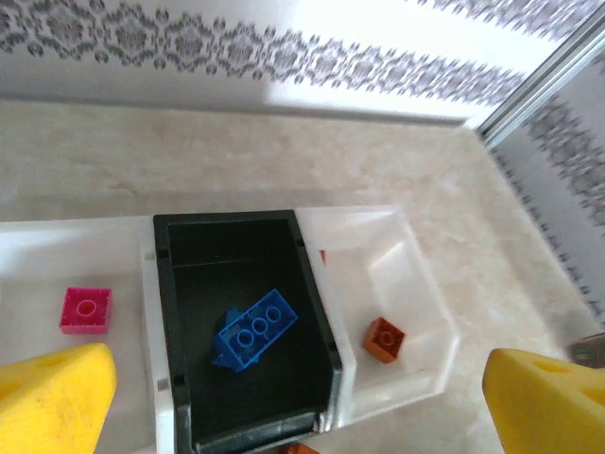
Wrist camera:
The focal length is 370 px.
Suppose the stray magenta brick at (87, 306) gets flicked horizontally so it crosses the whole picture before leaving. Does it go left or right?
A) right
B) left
A
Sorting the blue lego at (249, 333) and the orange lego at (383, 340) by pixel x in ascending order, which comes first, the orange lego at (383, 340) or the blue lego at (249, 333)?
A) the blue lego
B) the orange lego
A
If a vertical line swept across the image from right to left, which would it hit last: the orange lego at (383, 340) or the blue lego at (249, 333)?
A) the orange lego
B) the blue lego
B
